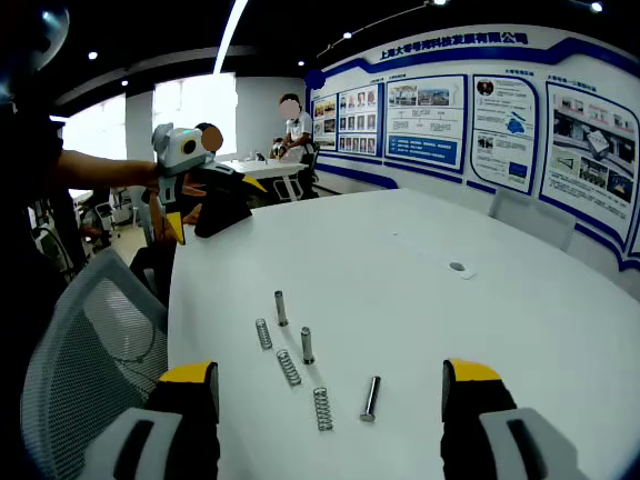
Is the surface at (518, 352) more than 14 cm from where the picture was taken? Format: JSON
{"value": true}
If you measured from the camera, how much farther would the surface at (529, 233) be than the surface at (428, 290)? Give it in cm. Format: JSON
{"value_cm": 28.6}
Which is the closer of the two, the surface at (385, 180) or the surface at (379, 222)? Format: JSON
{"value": "surface at (379, 222)"}
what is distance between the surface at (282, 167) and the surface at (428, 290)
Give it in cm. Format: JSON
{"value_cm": 210.3}
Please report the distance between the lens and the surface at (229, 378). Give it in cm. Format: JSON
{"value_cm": 24.3}
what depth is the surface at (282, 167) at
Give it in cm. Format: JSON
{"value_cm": 225.0}
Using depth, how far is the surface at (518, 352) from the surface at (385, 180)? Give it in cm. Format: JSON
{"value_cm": 298.0}
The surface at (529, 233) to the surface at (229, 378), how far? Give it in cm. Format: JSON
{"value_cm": 110.1}
